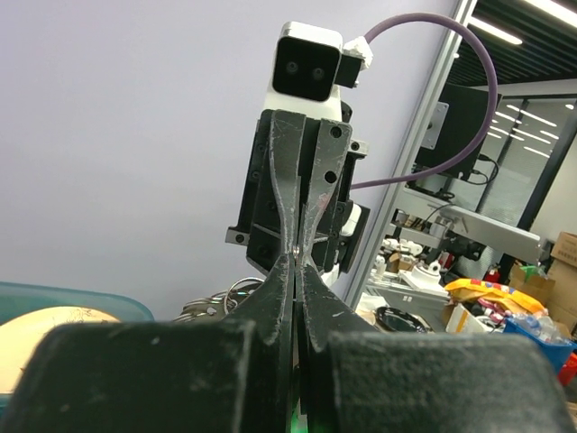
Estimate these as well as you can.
Distance of pixel x=303, y=298 relative to pixel x=76, y=179 in centimetres? Return JSON.
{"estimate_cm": 70.8}

For this image, determine the depth of pixel x=471, y=268. Answer in centimetres. Return JSON.
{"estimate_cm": 481.2}

how far is pixel x=105, y=253 from pixel x=471, y=268 in real life
Answer in centimetres. Return JSON.
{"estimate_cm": 502.6}

How much distance separates the camera from pixel x=76, y=179 in centimetres? Return JSON.
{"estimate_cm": 66.2}

Is pixel x=105, y=253 set back farther from the camera than pixel x=303, y=298? Return JSON.
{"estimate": true}

